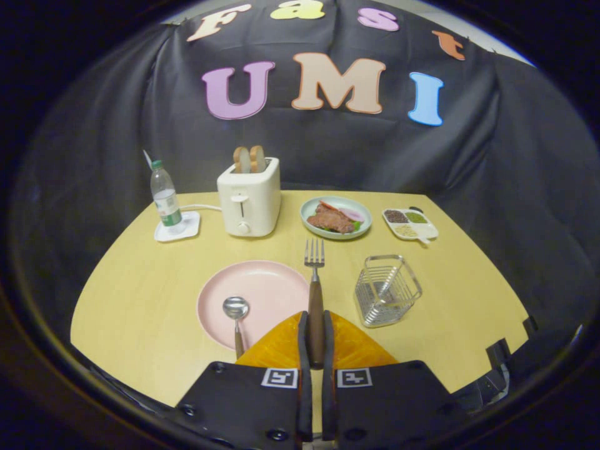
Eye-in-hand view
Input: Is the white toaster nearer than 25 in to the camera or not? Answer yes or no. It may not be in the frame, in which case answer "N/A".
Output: yes
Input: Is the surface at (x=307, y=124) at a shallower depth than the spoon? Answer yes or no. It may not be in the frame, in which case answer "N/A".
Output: no
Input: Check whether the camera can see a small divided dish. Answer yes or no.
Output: yes
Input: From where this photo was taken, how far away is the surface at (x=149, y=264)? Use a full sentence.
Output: From the look of it, the surface at (x=149, y=264) is 15.6 in from the camera.
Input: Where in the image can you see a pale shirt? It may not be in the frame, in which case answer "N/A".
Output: N/A
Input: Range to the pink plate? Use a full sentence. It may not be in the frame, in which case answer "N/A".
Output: Seen from the camera, the pink plate lies at a depth of 14.3 in.
